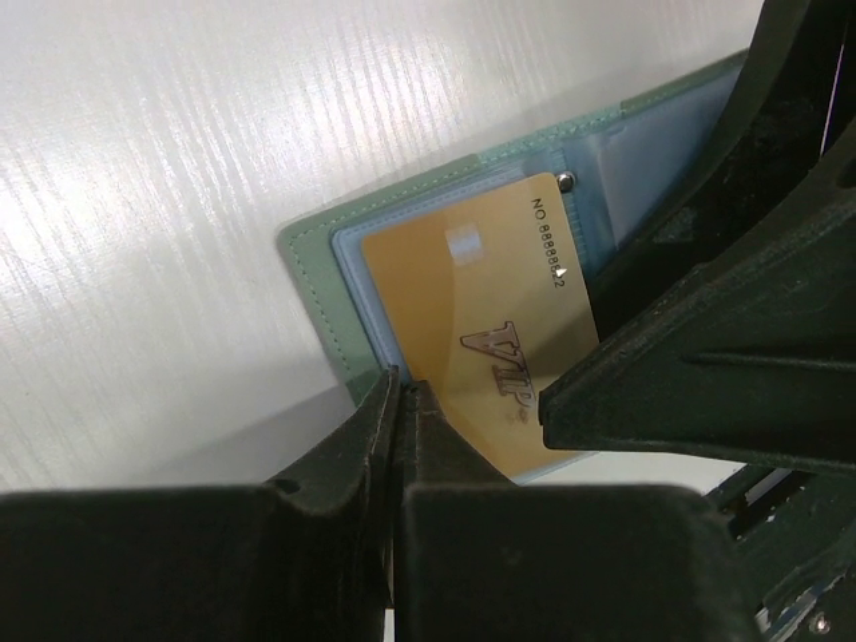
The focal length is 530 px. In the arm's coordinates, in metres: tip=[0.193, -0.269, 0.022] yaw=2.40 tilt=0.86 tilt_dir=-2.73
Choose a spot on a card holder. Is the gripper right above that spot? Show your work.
Card holder: pixel (625, 153)
Where the gripper would land: (396, 386)
Offset right in the image ≈ 0.062 m
Offset up in the image ≈ 0.069 m
Image right, in the arm's axes = (cos(yaw), sin(yaw)) = (cos(2.40), sin(2.40)) = (-0.737, 0.675)
Image up, in the arm's axes = (-sin(yaw), cos(yaw)) = (-0.675, -0.737)
Move = offset right · image right + offset up · image up = 0.062 · (-0.737, 0.675) + 0.069 · (-0.675, -0.737) = (-0.092, -0.009) m
New position = tip + move = (0.193, -0.269) + (-0.092, -0.009) = (0.101, -0.278) m
Distance to move = √((-0.092)² + (-0.009)²) = 0.092 m
Lined up (within 0.02 m)? 0.092 ≥ 0.02, so no
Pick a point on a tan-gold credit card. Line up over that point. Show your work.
Tan-gold credit card: pixel (479, 284)
Where the gripper would land: (396, 386)
Offset right in the image ≈ 0.018 m
Offset up in the image ≈ 0.031 m
Image right, in the arm's axes = (cos(yaw), sin(yaw)) = (cos(2.40), sin(2.40)) = (-0.737, 0.675)
Image up, in the arm's axes = (-sin(yaw), cos(yaw)) = (-0.675, -0.737)
Move = offset right · image right + offset up · image up = 0.018 · (-0.737, 0.675) + 0.031 · (-0.675, -0.737) = (-0.034, -0.011) m
New position = tip + move = (0.193, -0.269) + (-0.034, -0.011) = (0.159, -0.280) m
Distance to move = √((-0.034)² + (-0.011)²) = 0.036 m
Lined up before moving (within 0.02 m)? 0.036 ≥ 0.02, so no
